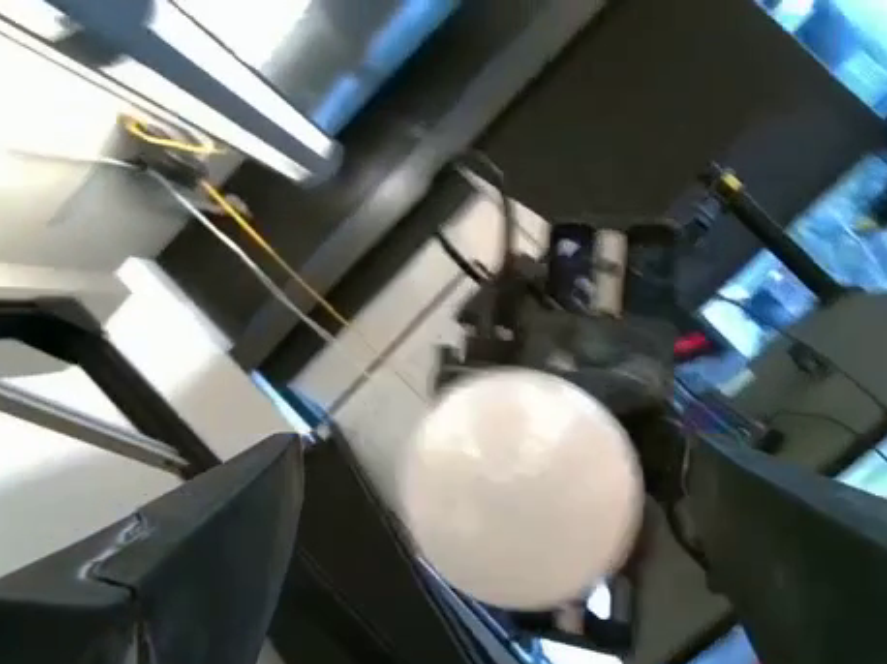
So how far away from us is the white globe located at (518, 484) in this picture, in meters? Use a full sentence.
In camera coordinates, the white globe located at (518, 484) has a depth of 0.138 m.
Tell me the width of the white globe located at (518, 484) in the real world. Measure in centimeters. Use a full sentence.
The estimated width of the white globe located at (518, 484) is 5.5 cm.
